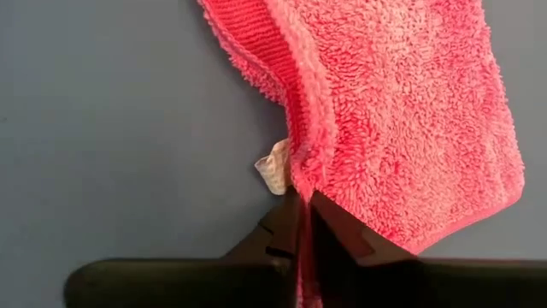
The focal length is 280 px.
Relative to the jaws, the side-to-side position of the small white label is 1.1cm to the left.
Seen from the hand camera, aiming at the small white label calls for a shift up.
